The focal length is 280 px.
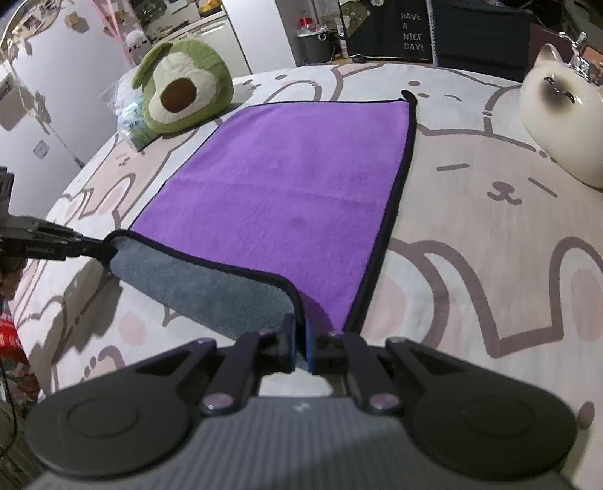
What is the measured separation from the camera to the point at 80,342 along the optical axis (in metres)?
0.231

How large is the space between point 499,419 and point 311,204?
21.8 centimetres

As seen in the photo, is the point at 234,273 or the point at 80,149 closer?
the point at 234,273

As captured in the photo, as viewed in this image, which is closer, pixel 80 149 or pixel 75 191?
pixel 75 191

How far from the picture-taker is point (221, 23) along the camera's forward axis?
1.567 meters

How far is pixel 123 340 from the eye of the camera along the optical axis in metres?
0.217

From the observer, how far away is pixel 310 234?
8.81 inches

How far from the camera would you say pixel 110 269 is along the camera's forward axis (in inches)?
10.63

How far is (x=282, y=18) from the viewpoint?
144.8 cm

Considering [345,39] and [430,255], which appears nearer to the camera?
[430,255]

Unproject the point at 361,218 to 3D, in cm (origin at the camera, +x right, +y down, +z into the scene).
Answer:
(4.9, -3.0, 21.9)

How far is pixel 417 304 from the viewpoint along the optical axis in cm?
17.2

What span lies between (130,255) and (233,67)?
7.800 ft

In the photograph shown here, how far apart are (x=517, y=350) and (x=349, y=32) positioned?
2100 mm

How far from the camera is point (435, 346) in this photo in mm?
154

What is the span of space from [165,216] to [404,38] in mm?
1932

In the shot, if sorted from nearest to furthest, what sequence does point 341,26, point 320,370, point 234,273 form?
point 320,370, point 234,273, point 341,26

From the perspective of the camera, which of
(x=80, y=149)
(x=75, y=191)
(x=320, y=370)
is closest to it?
(x=320, y=370)

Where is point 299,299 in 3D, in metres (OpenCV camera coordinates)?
(-0.001, 0.025, 0.162)

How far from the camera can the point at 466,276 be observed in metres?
0.172

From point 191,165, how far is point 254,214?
157 millimetres

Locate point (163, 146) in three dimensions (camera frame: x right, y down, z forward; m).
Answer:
(-0.241, -0.193, 0.425)

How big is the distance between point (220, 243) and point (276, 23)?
2056 mm
